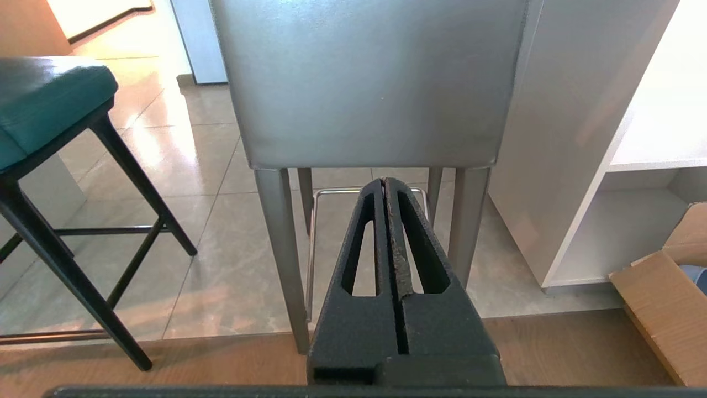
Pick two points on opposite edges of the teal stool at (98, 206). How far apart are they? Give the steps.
Real size ≈ 58.6 cm
Endpoints: (98, 62), (98, 338)
Apparent size = 338 - 62 = 276 px
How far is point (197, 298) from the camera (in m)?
0.99
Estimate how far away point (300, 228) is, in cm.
119.7
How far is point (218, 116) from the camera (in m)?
1.85
